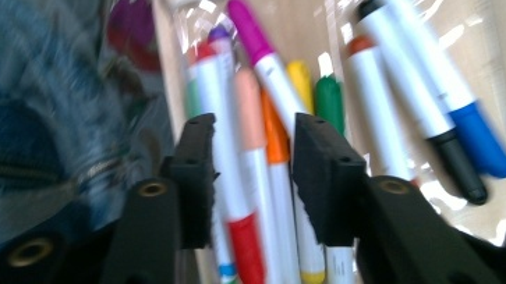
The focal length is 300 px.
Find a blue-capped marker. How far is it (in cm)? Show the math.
Location: (446, 84)
Endpoints: (428, 86), (456, 69)
Apparent span = sqrt((456 - 428)^2 + (86 - 69)^2) = 33 px
Physical span ≈ 1.8 cm
Depth = focal length * physical span / apparent span = 300 * 1.8 / 33 = 16.4 cm
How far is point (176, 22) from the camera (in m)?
0.205
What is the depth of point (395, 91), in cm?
18.9
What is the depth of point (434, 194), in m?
0.186
